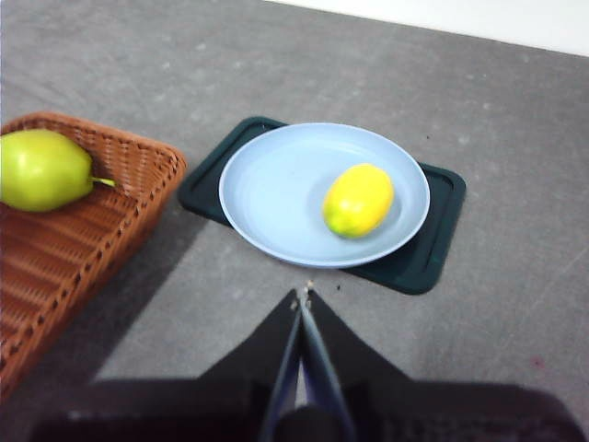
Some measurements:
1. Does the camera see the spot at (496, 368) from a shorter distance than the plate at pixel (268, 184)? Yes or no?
yes
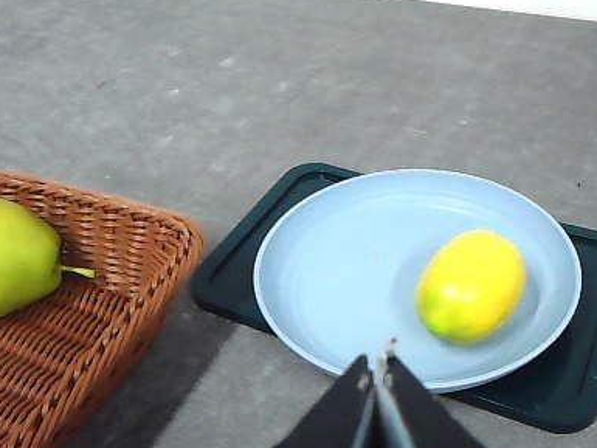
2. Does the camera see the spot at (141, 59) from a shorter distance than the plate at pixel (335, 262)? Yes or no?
no
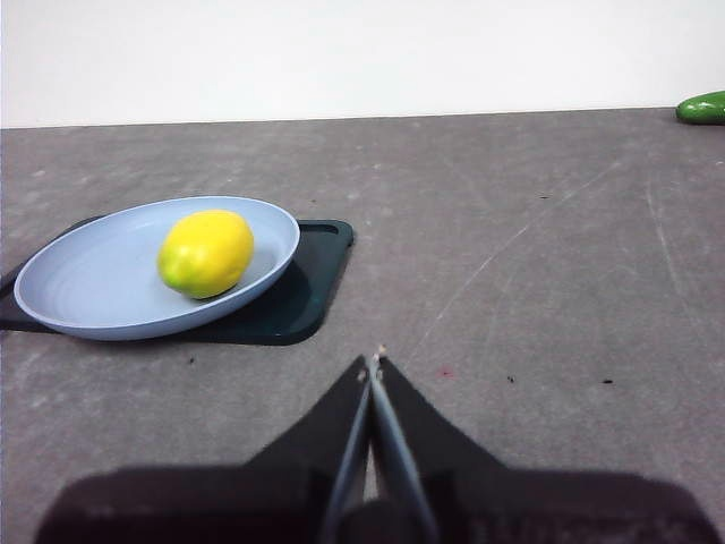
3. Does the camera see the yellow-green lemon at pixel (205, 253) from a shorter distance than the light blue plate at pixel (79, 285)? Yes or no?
yes
